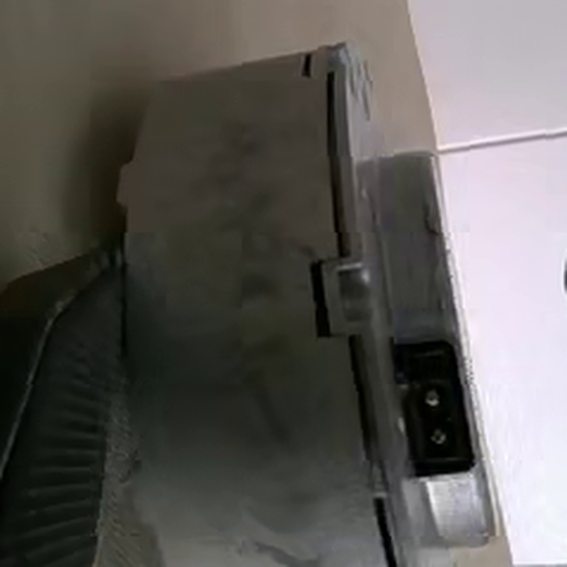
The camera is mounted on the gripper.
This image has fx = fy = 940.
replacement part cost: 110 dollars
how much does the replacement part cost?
it costs 110 dollars.

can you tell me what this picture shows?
a close-up of a grey casing with a clip and a black two-pin socket on its side, with a ribbed dark part at the left and a white surface at the right.

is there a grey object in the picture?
yes, there's a big grey one taking up the middle.

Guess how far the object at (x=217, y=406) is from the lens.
102 millimeters

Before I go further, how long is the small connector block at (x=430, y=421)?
15 millimeters

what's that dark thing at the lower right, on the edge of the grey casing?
a black socket with two metal pins

